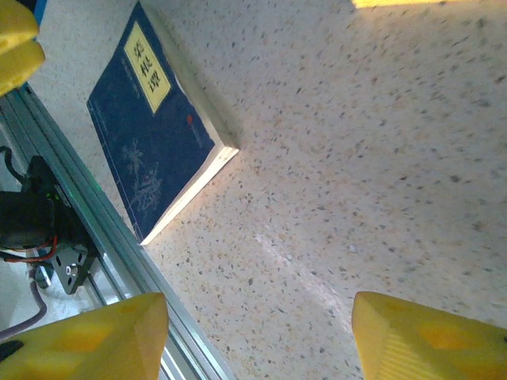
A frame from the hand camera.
Input: For the gripper to back away from the yellow label, is the correct image-space direction up or down?
A) down
B) up
Output: A
Input: The book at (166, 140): move left or right to align with the gripper?
A) right
B) left
Output: A
Input: In camera-relative terms, what left/right, up/down and forward/back movement carries the book at (166, 140) to the position of the yellow label at (155, 86)?
A) 0.5 in to the left, 1.9 in down and 0.5 in forward
B) 0.5 in to the left, 1.9 in up and 0.5 in forward
Output: B
